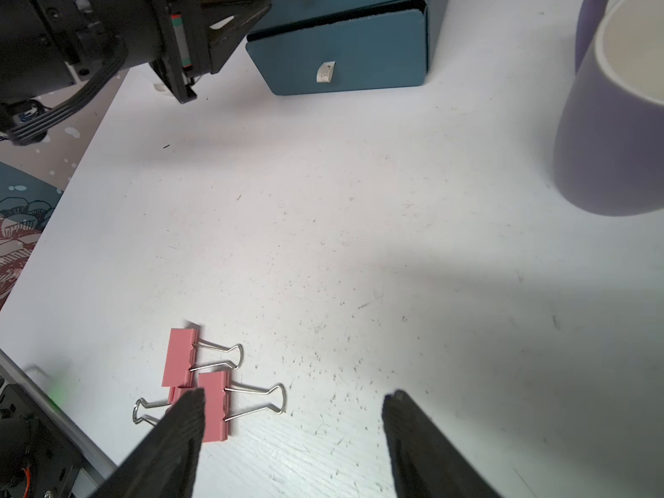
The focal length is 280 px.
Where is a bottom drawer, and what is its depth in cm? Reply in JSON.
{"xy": [376, 49], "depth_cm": 26.3}
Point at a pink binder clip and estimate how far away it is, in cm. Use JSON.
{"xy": [215, 382], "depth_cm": 25.5}
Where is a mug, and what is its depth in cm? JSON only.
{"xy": [624, 165], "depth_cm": 14.3}
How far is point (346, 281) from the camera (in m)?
0.25
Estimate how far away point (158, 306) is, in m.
0.33
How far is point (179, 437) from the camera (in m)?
0.07
